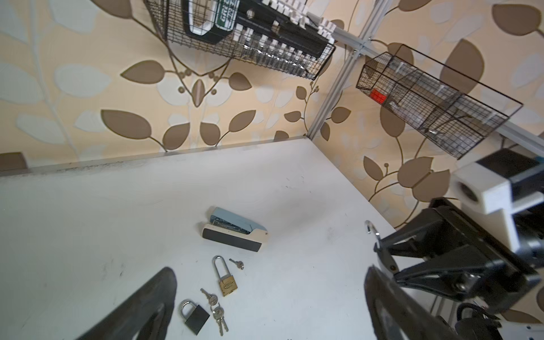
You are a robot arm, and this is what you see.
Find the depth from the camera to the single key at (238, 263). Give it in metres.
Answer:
0.426m.
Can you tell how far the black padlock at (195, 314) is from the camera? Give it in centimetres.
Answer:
33.2cm.
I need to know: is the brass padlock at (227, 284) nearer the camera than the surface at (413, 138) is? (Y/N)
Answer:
Y.
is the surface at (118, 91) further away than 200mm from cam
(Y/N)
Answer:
Y.
